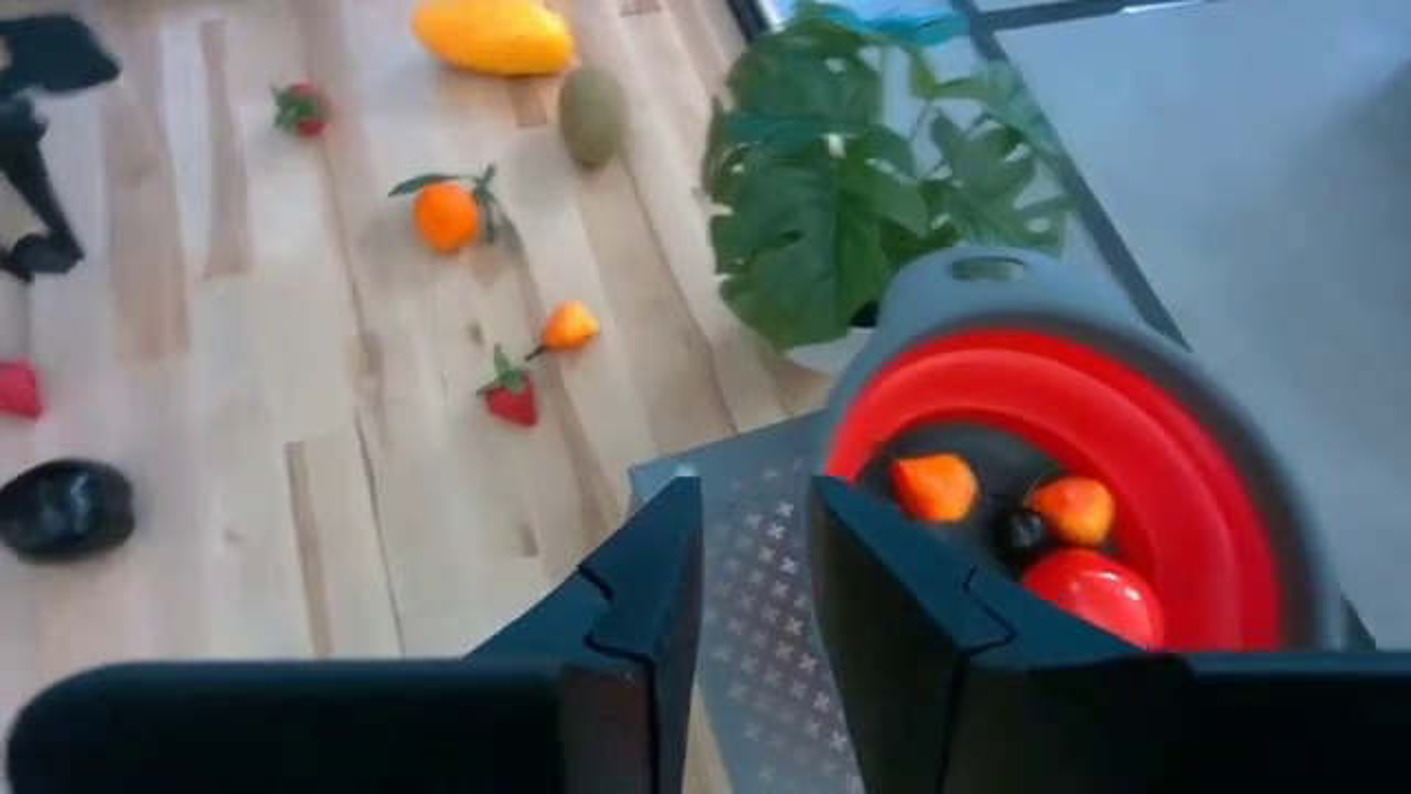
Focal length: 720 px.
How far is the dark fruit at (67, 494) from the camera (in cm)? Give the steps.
True size ≈ 5.2 cm
Opposite edges: (67, 459), (67, 559)
Size in the image = 559 − 459 = 100 px
Depth = focal length × true size ÷ size in the image = 720 × 5.2 ÷ 100 = 37.4 cm
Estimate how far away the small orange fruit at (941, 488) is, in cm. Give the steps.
True size ≈ 3.5 cm
Opposite edges: (896, 488), (977, 488)
Size in the image = 977 − 896 = 81 px
Depth = focal length × true size ÷ size in the image = 720 × 3.5 ÷ 81 = 31.1 cm
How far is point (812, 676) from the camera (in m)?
0.298
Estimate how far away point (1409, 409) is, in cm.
168.2
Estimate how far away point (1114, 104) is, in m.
1.962
